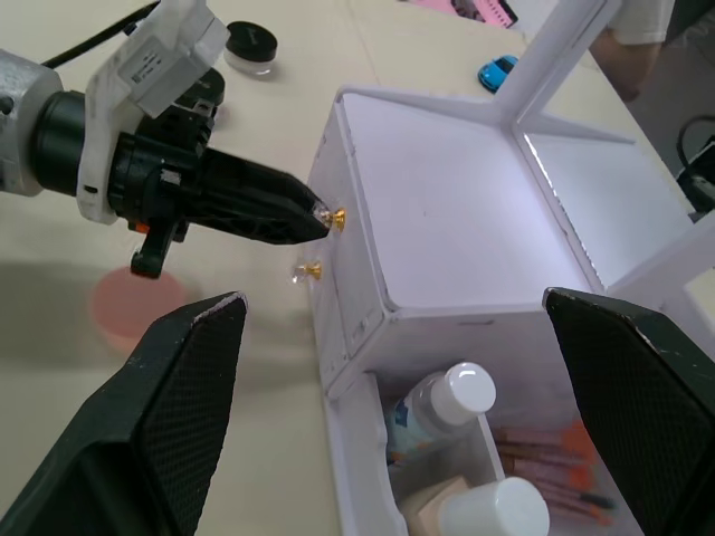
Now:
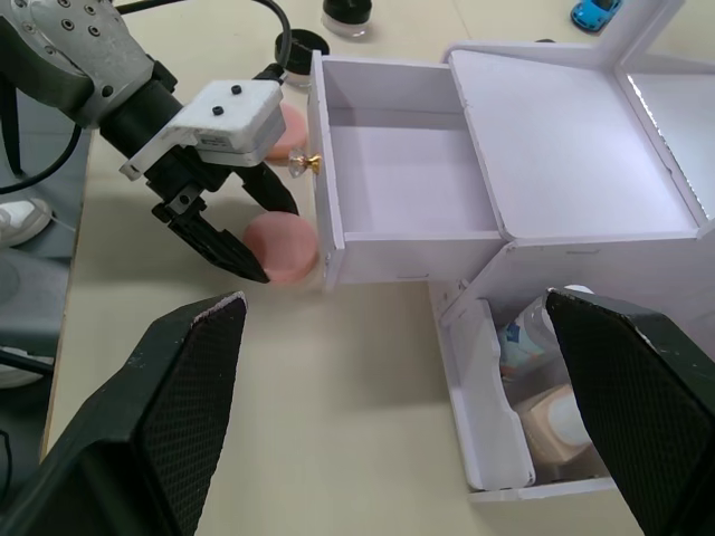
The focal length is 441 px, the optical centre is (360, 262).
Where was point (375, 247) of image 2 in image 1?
hidden
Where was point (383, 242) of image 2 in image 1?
hidden
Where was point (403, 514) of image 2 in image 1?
out of view
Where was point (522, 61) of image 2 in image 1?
[419, 111]
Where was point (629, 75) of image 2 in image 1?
[525, 134]
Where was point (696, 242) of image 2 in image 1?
hidden
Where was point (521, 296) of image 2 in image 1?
[413, 368]
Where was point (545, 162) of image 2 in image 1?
[438, 219]
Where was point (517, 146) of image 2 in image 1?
[408, 201]
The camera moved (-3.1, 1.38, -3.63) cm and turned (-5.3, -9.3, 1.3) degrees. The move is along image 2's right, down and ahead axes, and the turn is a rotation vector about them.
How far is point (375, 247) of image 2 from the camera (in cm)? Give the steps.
Match in image 1: hidden, so can't triangulate
Depth by eye ≈ 21.7 cm
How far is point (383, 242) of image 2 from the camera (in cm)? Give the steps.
Match in image 1: hidden, so can't triangulate
Depth by eye ≈ 21.4 cm
